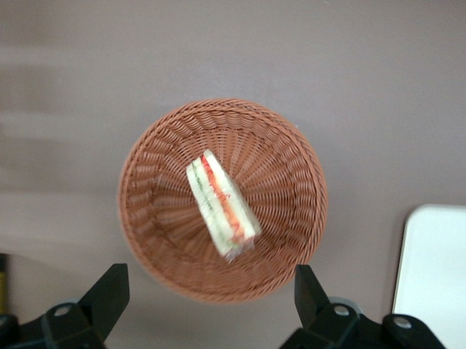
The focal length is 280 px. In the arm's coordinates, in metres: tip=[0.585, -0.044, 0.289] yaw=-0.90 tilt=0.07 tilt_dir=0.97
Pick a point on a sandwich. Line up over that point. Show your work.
Sandwich: pixel (220, 208)
Spot straight below the gripper: (227, 206)
Gap right in the picture ≈ -0.007 m
Gap up in the picture ≈ -0.003 m
Picture right, in the arm's axes = (cos(yaw), sin(yaw)) = (cos(-0.90), sin(-0.90)) = (0.622, -0.783)
Picture up, in the arm's axes = (-sin(yaw), cos(yaw)) = (0.783, 0.622)
Move = gap right × picture right + gap up × picture up = -0.007 × (0.622, -0.783) + (-0.003) × (0.783, 0.622) = (-0.007, 0.004) m
Target = tip + move = (0.585, -0.044) + (-0.007, 0.004) = (0.578, -0.040) m
Distance to move = √((-0.007)² + 0.004²) = 0.008 m
Lined up to begin with (within 0.02 m)? 0.008 < 0.02, so yes
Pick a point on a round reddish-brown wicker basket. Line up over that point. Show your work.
Round reddish-brown wicker basket: pixel (290, 166)
Spot straight below the gripper: (227, 206)
Gap right in the picture ≈ 0.092 m
Gap up in the picture ≈ 0.042 m
Picture right, in the arm's axes = (cos(yaw), sin(yaw)) = (cos(-0.90), sin(-0.90)) = (0.622, -0.783)
Picture up, in the arm's axes = (-sin(yaw), cos(yaw)) = (0.783, 0.622)
Move = gap right × picture right + gap up × picture up = 0.092 × (0.622, -0.783) + 0.042 × (0.783, 0.622) = (0.090, -0.046) m
Target = tip + move = (0.585, -0.044) + (0.090, -0.046) = (0.675, -0.090) m
Distance to move = √(0.090² + (-0.046)²) = 0.101 m
Lined up to begin with (within 0.02 m)? 0.101 ≥ 0.02, so no
